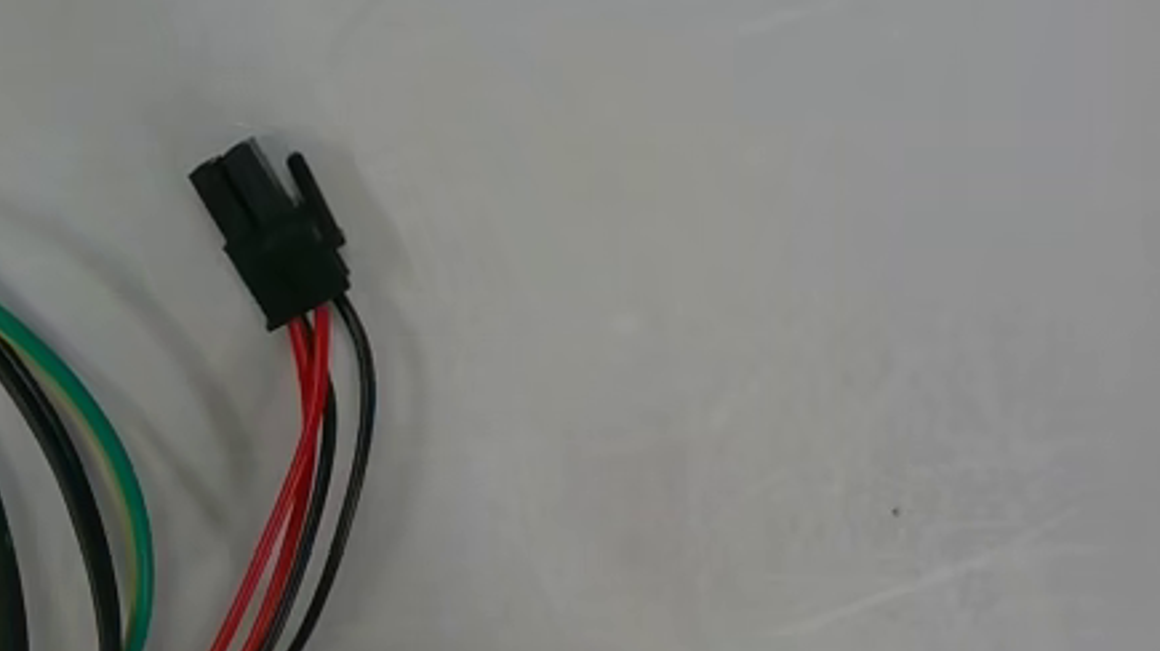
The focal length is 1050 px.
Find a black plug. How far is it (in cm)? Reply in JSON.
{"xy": [273, 233], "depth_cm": 16.4}
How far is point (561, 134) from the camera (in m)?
0.168
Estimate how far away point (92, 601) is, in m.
0.190
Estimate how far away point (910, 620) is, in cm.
21.1
